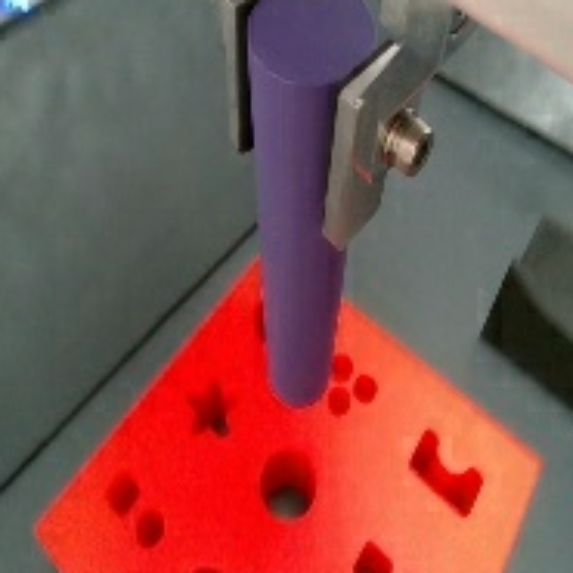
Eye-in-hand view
### How far is the surface at column 233, row 224 located from the surface at column 410, row 82? (in m) Digits only.
0.355

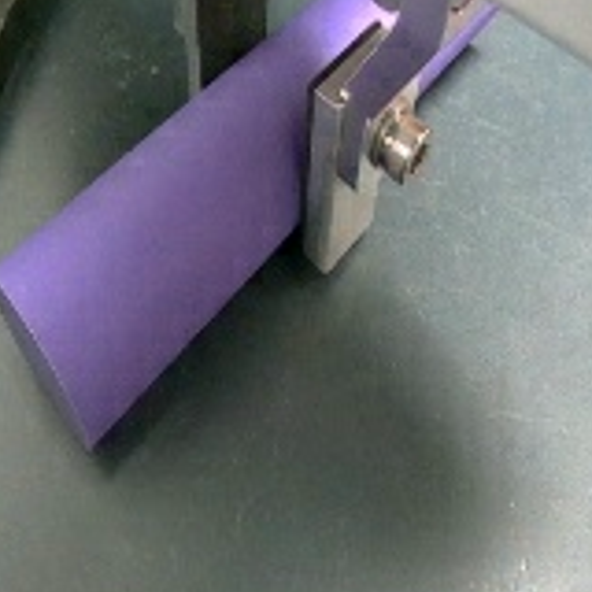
### How far is the surface at column 242, row 571 located from the surface at column 109, row 305? (in m) Digits only.
0.048

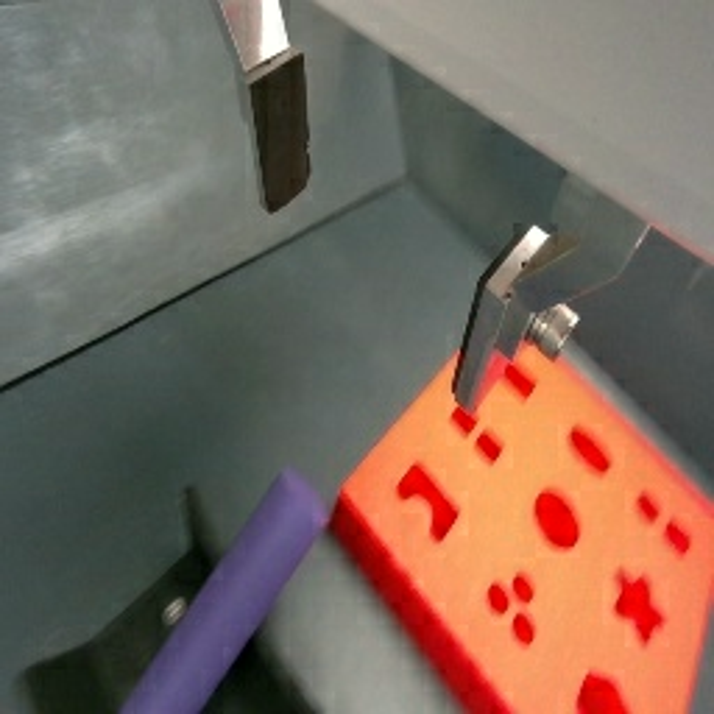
### How far is the surface at column 280, row 54 located from the surface at column 73, row 411? (in m) Digits only.
0.298

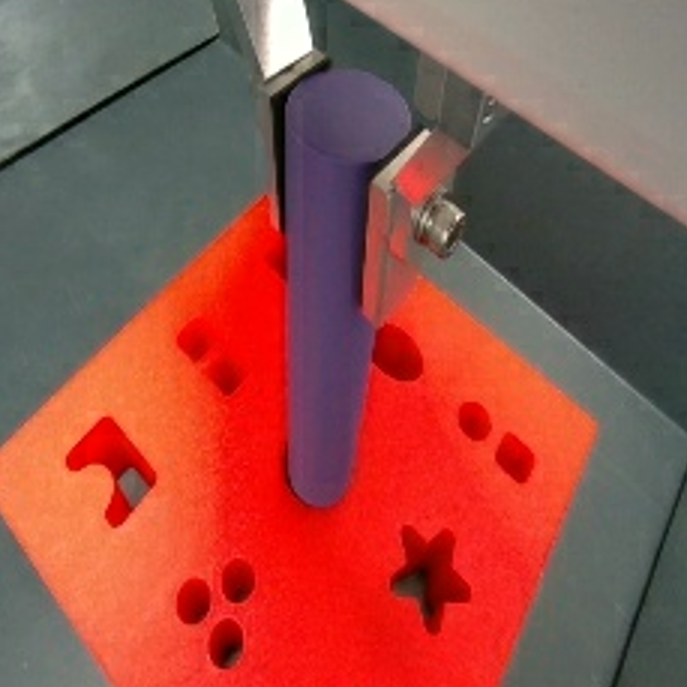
### How far is the surface at column 85, row 526 located from the surface at column 457, row 658? (in m) Digits only.
0.174

